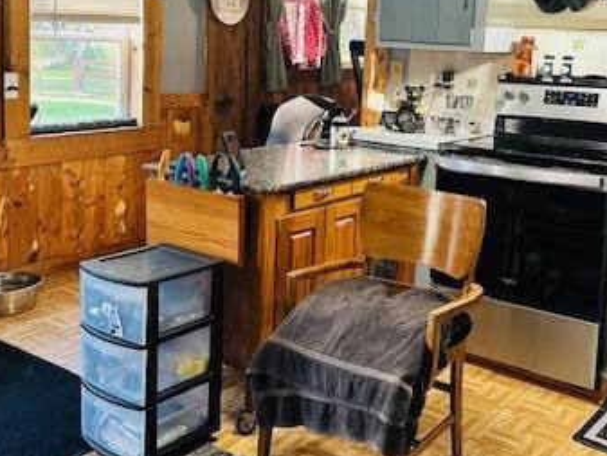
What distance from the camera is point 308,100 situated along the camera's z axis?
4.41 metres

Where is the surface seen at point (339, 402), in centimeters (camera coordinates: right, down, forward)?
(11, 50, 228)

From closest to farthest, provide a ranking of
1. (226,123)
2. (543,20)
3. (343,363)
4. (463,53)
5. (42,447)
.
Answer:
1. (343,363)
2. (42,447)
3. (543,20)
4. (463,53)
5. (226,123)

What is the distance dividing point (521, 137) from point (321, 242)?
1.24m

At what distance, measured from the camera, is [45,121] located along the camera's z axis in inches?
173

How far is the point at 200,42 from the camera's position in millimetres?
5030

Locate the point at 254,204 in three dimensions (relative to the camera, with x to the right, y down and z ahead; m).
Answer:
(-0.17, -0.09, 2.75)

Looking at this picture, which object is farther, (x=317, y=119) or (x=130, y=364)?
(x=317, y=119)

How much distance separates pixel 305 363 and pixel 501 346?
1.36m

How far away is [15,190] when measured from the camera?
420cm

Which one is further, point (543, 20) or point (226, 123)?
point (226, 123)

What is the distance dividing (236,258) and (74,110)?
2.19m

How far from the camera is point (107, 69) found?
4635 millimetres

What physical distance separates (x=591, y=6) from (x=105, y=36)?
9.20ft

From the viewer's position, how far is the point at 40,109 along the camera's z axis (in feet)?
14.3

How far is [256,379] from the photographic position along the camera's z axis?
2429 mm

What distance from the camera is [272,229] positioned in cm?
279

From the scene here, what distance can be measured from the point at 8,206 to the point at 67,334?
0.89 meters

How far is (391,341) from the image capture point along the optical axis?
2292 mm

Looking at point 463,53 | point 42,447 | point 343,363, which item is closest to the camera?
point 343,363

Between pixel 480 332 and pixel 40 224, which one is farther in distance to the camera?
pixel 40 224

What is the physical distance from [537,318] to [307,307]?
48.3 inches

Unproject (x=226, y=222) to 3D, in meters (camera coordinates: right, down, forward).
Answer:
(-0.27, -0.02, 2.77)
